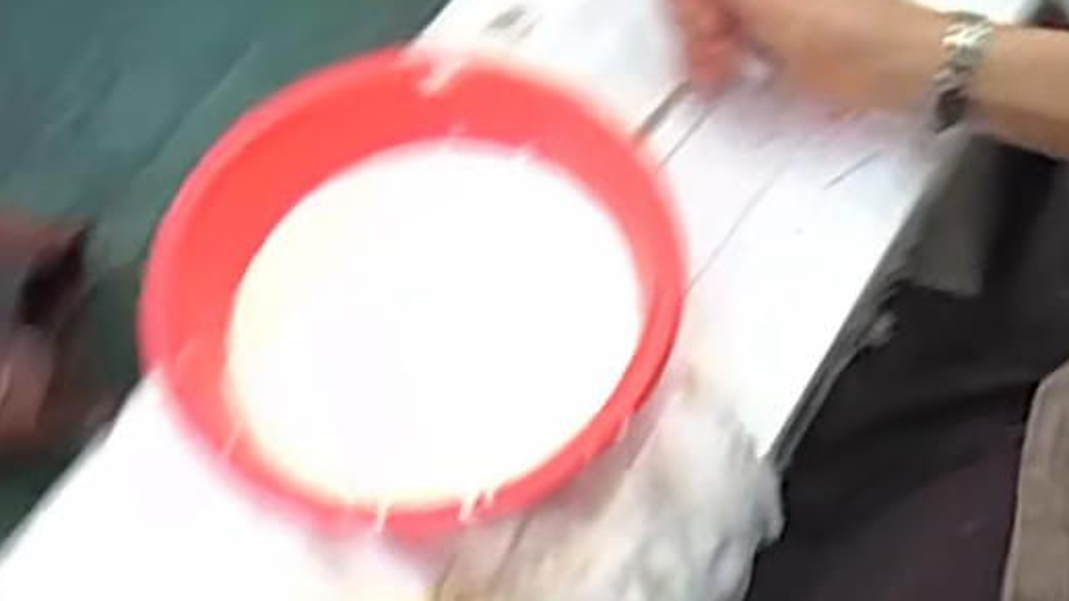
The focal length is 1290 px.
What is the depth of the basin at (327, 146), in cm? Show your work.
Opposite edges: (140, 295), (687, 291)
Real size ≈ 21.3 cm
Size in pixels = √((687 - 140)² + (295 - 291)²) = 547 px
Depth = focal length × real size / size in pixels = 1290 × 21.3 / 547 = 50.2 cm
